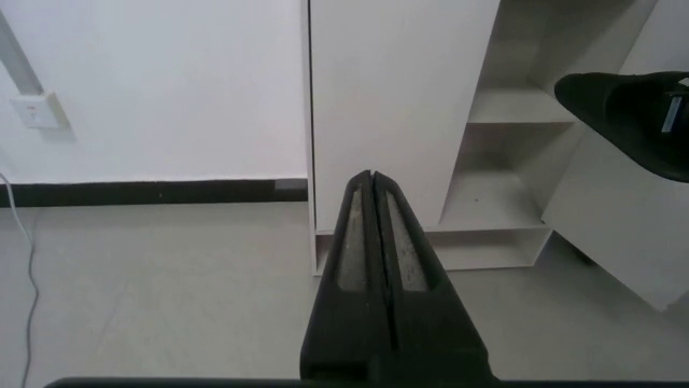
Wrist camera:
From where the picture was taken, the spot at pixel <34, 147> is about 67.6cm away.
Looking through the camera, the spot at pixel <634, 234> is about 46.9cm away.
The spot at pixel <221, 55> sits 60.7cm from the camera.
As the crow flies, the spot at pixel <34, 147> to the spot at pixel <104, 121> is 16.1cm.
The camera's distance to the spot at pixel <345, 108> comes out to 44.5cm.
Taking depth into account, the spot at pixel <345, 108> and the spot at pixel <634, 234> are 43.0cm apart.
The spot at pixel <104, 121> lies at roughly 65.9cm from the camera.
